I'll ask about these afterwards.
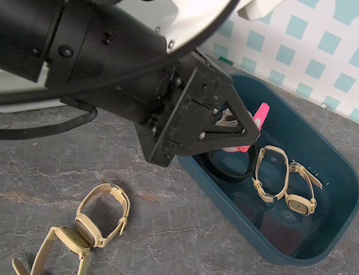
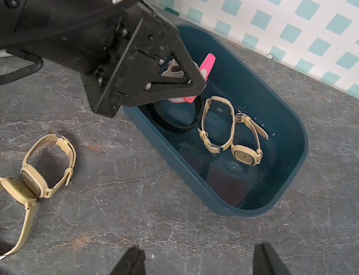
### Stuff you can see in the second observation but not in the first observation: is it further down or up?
down

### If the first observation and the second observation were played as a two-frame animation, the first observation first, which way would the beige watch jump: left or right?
left

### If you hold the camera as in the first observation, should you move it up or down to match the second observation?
down

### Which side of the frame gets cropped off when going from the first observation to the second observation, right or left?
left

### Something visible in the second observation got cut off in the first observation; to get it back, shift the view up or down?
down

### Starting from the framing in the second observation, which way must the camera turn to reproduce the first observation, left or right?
left

